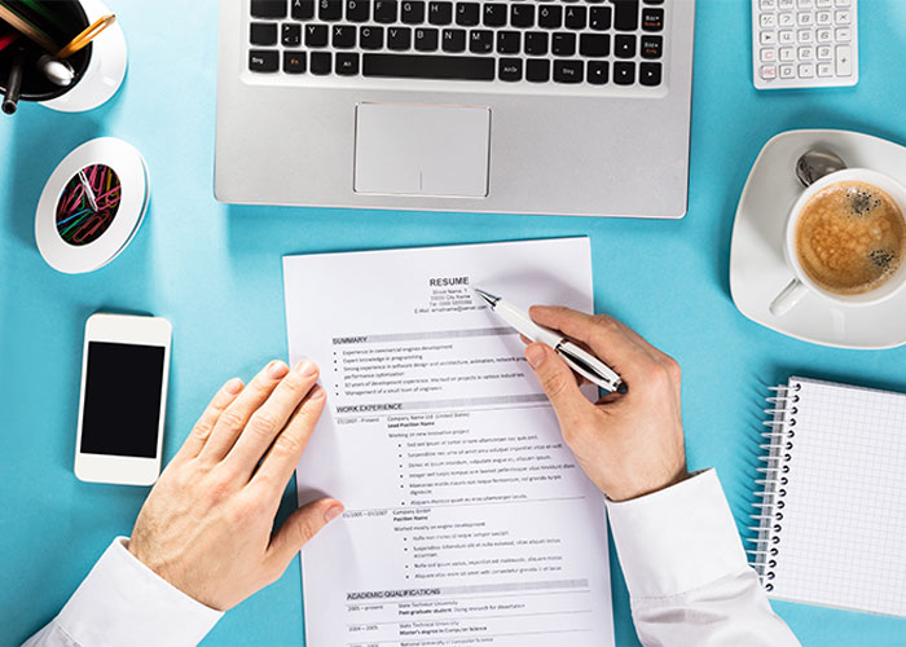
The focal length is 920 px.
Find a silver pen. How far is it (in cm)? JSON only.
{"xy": [557, 344], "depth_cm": 61.4}
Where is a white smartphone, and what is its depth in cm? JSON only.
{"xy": [122, 399], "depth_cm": 64.1}
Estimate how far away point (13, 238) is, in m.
0.650
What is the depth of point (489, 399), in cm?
64.3
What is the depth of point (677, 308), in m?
0.645
